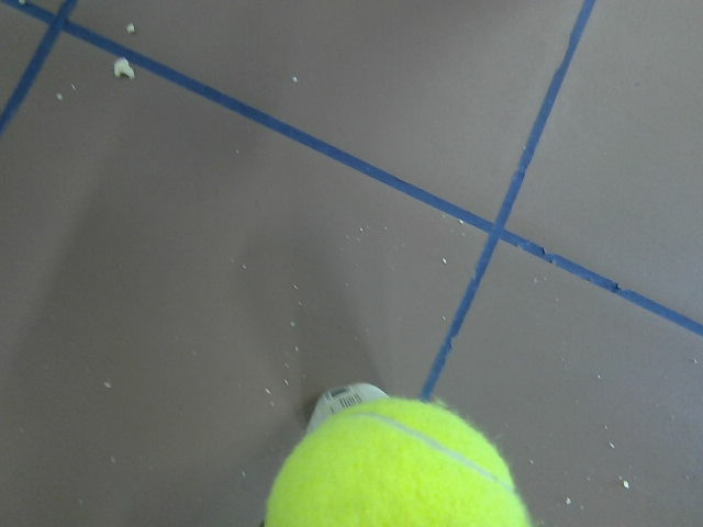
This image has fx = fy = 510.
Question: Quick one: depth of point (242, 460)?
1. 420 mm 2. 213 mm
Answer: 1

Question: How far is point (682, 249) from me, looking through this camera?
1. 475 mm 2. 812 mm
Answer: 1

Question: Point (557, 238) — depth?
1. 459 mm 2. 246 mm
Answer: 1

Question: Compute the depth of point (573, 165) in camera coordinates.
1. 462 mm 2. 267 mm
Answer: 1

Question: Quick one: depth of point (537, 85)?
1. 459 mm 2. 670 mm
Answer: 1

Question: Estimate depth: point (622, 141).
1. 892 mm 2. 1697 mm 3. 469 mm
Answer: 3

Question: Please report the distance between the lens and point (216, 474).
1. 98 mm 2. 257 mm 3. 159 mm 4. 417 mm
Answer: 4

